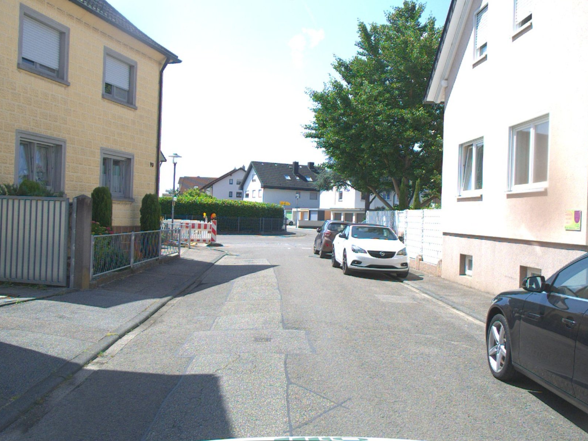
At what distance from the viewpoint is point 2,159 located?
1363 cm

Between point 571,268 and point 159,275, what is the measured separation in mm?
11314

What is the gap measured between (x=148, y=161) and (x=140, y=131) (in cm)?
106

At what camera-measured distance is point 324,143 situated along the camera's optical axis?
28.8m

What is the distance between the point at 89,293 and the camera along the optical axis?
10.8 m

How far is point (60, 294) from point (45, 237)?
1.47m

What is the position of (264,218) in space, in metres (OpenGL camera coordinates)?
(-2.44, 0.20, -49.28)

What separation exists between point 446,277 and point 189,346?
1120 cm

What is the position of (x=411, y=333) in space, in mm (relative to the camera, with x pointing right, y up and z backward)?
(1610, -1478, -8172)

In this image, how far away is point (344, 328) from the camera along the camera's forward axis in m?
8.26

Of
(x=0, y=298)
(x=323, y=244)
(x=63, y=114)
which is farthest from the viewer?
(x=323, y=244)

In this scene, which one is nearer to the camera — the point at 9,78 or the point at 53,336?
the point at 53,336

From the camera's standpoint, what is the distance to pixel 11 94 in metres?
13.8

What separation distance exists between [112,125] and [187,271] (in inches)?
203

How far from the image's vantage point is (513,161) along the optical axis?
12616 mm

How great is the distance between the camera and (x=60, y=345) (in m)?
6.72

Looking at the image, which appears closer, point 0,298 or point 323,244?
point 0,298

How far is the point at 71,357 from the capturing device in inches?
248

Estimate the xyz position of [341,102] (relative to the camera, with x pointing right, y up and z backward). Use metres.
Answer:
(2.04, 4.80, -25.30)

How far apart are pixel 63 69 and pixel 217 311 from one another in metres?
9.34

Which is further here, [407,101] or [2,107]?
[407,101]

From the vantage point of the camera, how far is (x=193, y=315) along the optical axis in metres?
9.55

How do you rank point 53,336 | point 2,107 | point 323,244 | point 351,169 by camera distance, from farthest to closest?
point 351,169, point 323,244, point 2,107, point 53,336
